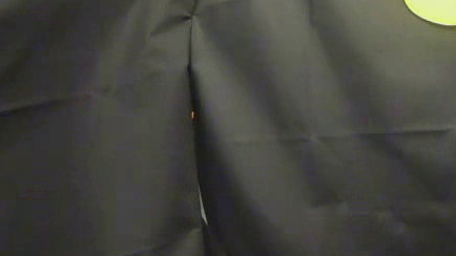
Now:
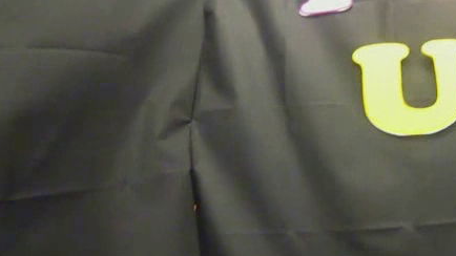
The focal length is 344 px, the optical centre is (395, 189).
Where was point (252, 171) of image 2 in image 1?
[265, 67]
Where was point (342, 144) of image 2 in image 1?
[374, 34]
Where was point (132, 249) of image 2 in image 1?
[111, 166]
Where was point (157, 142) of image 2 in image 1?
[149, 38]
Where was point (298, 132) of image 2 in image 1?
[323, 22]
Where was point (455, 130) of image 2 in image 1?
out of view
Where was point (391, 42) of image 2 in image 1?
out of view
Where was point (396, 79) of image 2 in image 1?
out of view
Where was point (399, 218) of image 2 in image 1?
[447, 122]
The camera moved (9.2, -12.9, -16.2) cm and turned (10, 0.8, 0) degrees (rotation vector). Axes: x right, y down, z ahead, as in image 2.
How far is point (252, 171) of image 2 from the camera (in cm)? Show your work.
Match in image 1: (265, 67)
Lens distortion: too large to triangulate
Estimated depth ≈ 86.9 cm
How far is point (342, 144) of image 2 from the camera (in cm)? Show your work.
Match in image 1: (374, 34)
Lens distortion: too large to triangulate
Estimated depth ≈ 91.5 cm
